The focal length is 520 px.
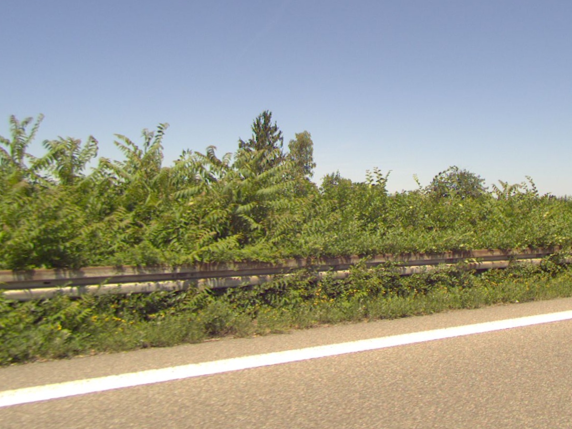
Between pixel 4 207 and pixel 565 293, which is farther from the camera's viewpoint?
pixel 565 293

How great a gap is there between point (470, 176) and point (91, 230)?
5855cm

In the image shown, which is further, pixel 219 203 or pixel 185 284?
pixel 219 203

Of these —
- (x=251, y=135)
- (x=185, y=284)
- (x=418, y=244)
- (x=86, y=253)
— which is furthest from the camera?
(x=251, y=135)

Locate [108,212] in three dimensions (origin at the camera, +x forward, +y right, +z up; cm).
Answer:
(644, -211, 3)

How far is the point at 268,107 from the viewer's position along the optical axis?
67989mm

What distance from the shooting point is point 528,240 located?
825 centimetres

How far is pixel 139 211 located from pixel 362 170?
149 inches

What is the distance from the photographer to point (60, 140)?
677 centimetres

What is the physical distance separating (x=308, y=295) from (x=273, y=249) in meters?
0.79

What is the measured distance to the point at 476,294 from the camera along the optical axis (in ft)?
23.5

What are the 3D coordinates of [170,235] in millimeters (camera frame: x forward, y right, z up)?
(6417, -1381, -240)

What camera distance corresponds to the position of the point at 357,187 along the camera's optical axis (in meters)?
9.13

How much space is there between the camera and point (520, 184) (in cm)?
1054

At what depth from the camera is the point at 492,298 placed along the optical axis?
24.1 ft

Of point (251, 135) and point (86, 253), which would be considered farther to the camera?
point (251, 135)

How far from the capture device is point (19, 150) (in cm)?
678

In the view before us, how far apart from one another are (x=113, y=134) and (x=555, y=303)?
6565 mm

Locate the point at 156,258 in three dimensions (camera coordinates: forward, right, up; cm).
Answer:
(576, -138, -45)

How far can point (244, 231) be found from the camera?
709cm

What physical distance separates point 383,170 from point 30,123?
513 centimetres

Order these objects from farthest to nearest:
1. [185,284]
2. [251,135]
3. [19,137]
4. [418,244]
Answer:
[251,135], [418,244], [19,137], [185,284]

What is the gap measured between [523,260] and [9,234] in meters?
7.19
